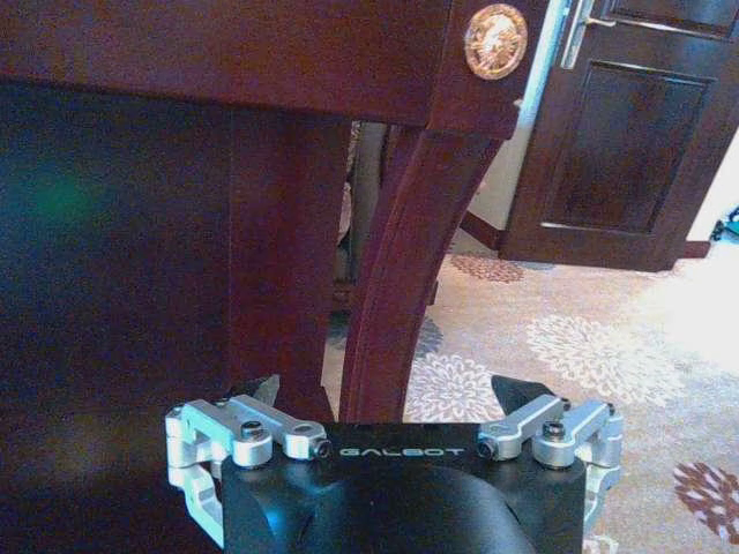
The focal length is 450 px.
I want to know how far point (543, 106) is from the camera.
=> 1.67 metres
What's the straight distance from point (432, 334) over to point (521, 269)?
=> 0.70 metres
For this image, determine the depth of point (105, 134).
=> 0.60 metres
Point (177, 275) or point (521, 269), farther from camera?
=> point (521, 269)
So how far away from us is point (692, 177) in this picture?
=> 1.83 metres
